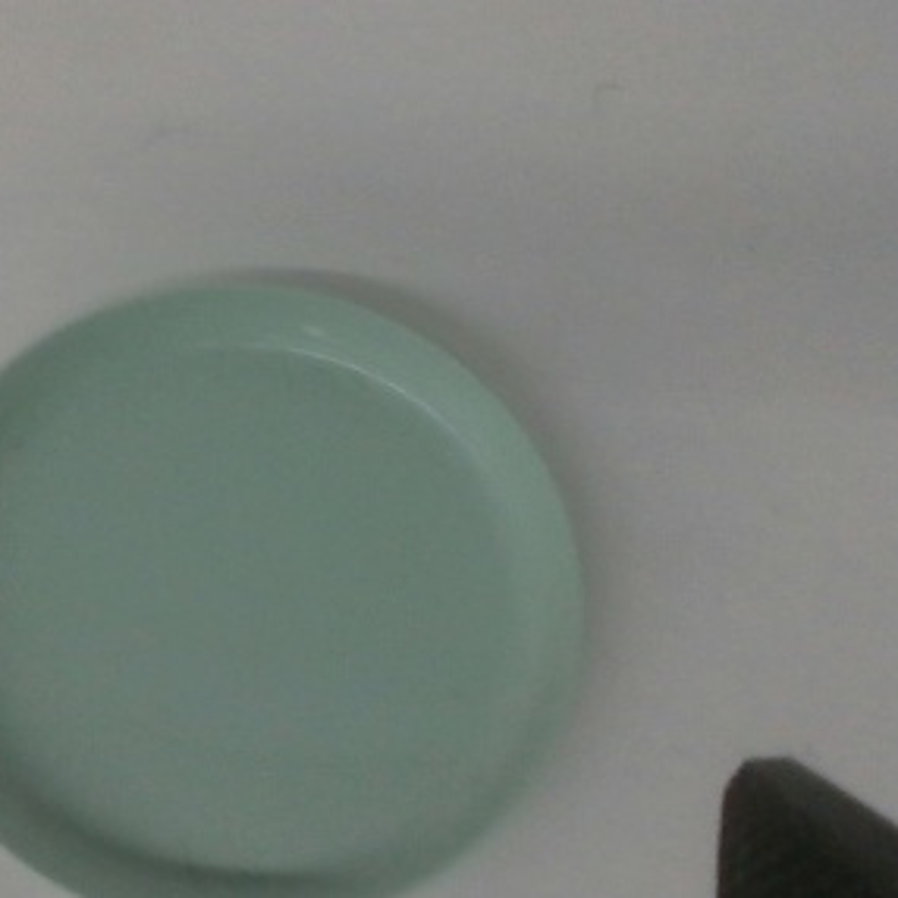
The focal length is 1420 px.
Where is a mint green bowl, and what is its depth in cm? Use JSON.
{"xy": [237, 582], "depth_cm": 38.8}
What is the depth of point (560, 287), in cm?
43.4
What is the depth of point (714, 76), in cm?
47.2
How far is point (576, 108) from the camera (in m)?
0.466
